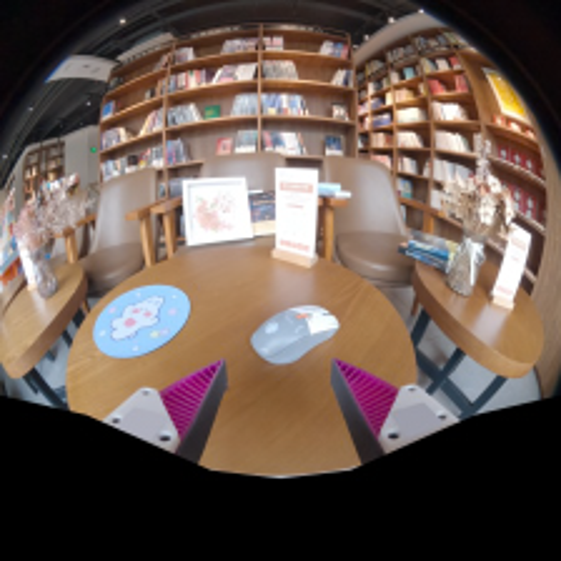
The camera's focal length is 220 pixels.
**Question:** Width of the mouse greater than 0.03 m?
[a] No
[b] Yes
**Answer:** [b]

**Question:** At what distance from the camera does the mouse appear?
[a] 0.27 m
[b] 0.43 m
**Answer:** [a]

